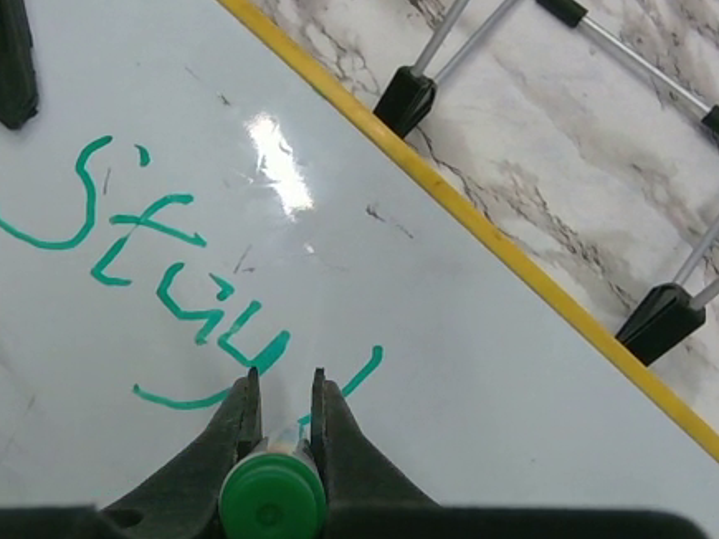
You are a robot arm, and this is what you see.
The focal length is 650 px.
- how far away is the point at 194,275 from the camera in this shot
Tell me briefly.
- In this image, the depth of the point at 194,275 is roughly 186 millimeters.
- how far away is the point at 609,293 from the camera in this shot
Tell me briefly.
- In this image, the depth of the point at 609,293 is roughly 306 millimeters.
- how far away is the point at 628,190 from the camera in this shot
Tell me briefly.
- In this image, the depth of the point at 628,190 is roughly 327 millimeters.
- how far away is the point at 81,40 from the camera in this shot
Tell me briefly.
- In this image, the depth of the point at 81,40 is roughly 183 millimeters.
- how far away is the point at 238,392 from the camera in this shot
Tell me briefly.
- In this image, the depth of the point at 238,392 is roughly 135 millimeters.
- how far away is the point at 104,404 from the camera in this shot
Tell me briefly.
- In this image, the depth of the point at 104,404 is roughly 187 millimeters.
